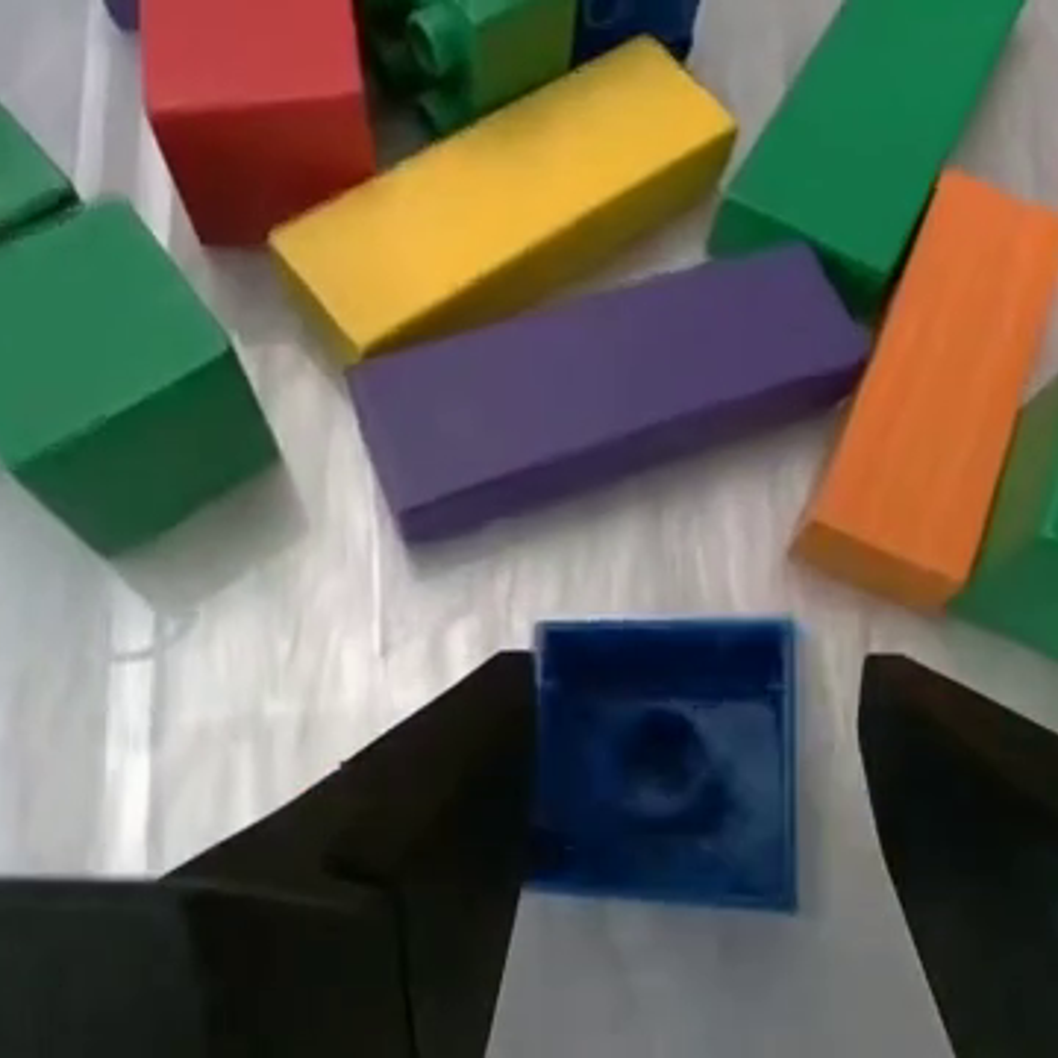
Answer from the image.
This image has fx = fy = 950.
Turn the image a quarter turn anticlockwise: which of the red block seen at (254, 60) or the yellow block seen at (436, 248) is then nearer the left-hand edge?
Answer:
The red block.
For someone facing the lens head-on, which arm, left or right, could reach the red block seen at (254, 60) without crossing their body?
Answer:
Right.
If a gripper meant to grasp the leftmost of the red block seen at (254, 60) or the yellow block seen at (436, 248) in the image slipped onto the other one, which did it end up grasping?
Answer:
The yellow block.
